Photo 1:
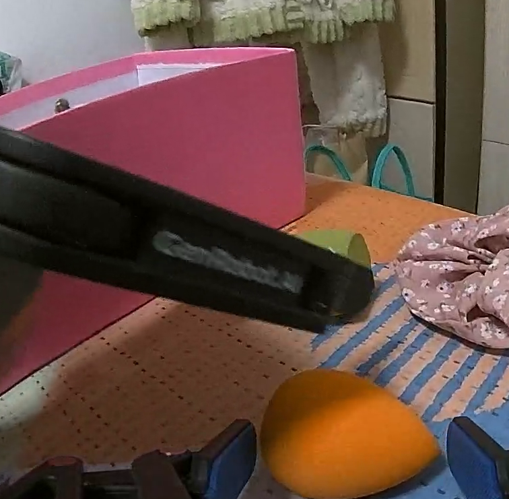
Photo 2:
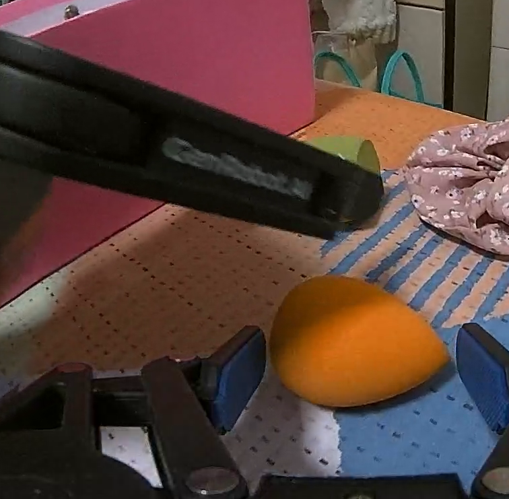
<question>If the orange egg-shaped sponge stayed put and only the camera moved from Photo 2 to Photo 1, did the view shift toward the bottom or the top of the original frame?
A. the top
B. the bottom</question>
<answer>A.</answer>
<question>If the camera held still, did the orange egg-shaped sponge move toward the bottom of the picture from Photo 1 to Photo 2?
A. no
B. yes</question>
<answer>A.</answer>
